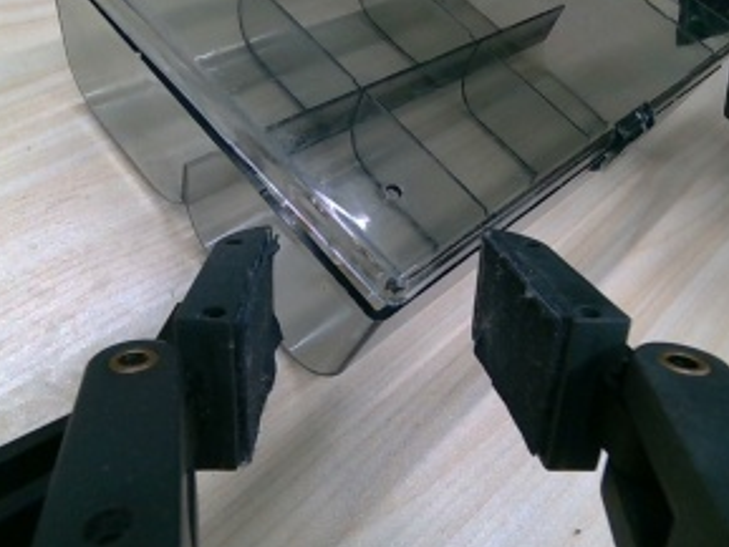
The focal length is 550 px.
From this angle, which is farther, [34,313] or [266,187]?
[34,313]

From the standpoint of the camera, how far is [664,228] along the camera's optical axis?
21.7cm

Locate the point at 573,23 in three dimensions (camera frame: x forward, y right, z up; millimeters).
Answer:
(223, 84, 100)

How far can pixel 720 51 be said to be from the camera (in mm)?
183

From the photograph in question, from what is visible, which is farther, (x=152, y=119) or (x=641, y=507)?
(x=152, y=119)

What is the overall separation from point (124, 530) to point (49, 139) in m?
0.139

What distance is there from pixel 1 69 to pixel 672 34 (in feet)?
0.739

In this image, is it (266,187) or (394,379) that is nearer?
(266,187)

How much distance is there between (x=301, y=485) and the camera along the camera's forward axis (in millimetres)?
127

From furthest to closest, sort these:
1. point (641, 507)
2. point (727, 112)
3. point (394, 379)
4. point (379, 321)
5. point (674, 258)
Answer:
point (674, 258) → point (727, 112) → point (394, 379) → point (379, 321) → point (641, 507)

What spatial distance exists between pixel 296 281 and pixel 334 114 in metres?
0.078

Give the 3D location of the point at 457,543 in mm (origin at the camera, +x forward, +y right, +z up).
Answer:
(132, 22, -65)

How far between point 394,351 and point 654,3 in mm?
160

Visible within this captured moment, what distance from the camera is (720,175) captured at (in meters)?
0.248

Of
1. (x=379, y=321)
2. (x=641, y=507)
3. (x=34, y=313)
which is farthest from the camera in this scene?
(x=34, y=313)

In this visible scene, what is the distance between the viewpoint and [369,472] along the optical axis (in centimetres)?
13.4

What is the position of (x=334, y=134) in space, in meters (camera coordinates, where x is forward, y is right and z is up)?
(0.172, -0.010, 0.043)

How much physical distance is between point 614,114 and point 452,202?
0.310 ft

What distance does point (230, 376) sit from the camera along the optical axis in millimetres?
78

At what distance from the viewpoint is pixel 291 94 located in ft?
0.617

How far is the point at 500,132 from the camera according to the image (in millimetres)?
210

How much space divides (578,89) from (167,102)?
183 millimetres

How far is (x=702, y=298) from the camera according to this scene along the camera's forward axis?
203 mm
